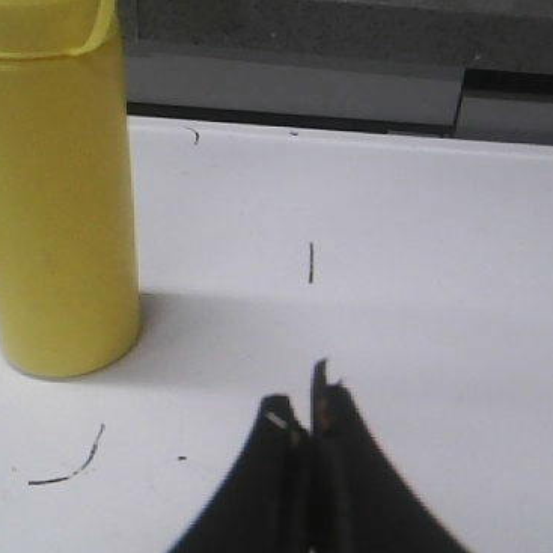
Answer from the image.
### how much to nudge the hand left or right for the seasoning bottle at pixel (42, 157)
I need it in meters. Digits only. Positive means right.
-0.090

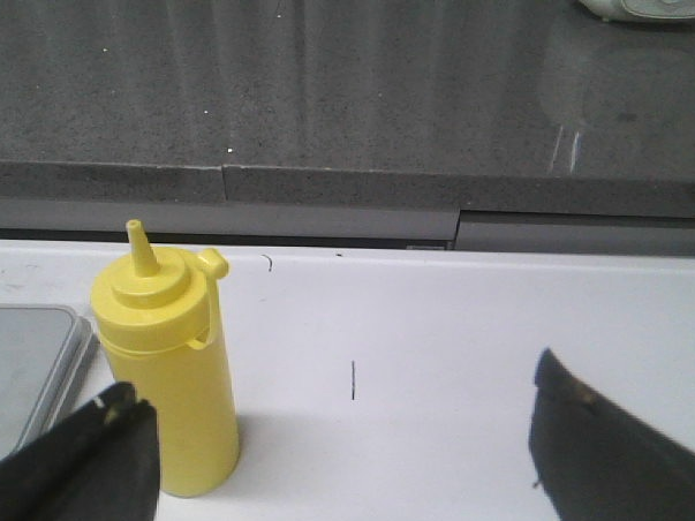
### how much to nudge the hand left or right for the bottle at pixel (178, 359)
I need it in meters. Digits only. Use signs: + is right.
-0.079

